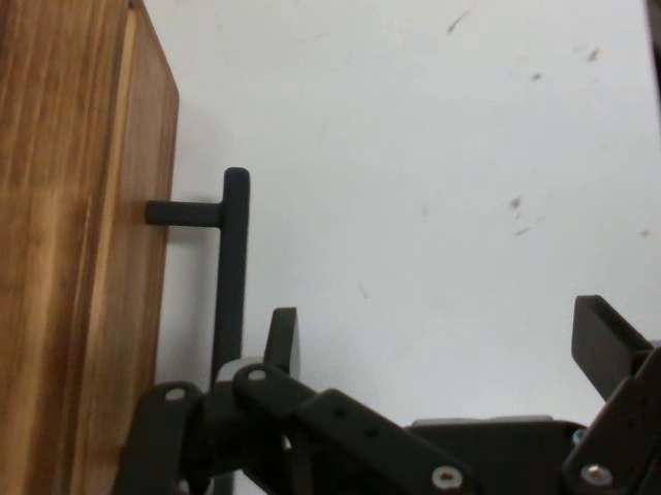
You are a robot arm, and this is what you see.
Query: Can the camera see the black bar handle right now? Answer in JSON.
Result: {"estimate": true}
